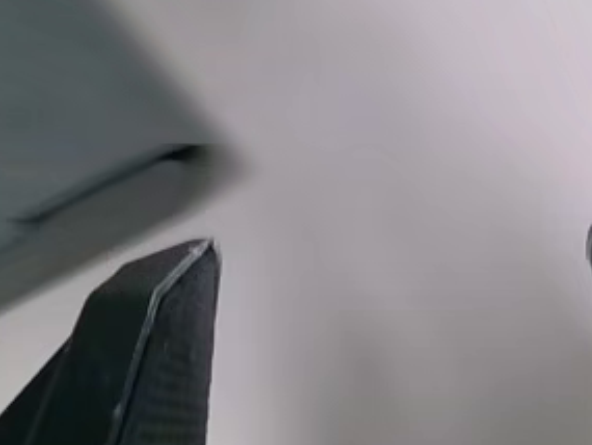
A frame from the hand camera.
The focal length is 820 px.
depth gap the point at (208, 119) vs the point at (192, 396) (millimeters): 137
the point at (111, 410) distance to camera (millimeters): 65
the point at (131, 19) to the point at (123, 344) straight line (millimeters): 180
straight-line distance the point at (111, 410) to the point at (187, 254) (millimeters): 28
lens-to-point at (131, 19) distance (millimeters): 234
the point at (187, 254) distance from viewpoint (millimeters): 90
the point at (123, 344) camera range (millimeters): 71
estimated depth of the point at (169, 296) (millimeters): 79
